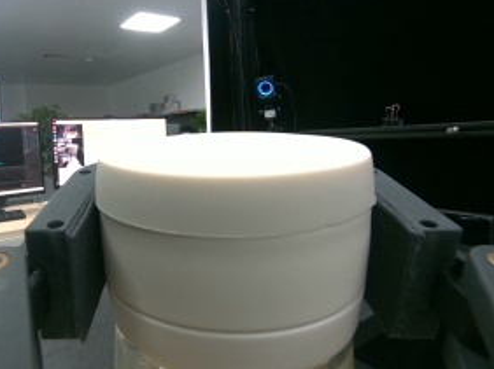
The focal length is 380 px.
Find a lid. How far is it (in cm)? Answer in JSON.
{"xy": [233, 212], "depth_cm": 6.1}
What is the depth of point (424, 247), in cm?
7.0
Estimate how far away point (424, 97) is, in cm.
98.3
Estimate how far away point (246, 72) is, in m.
1.45
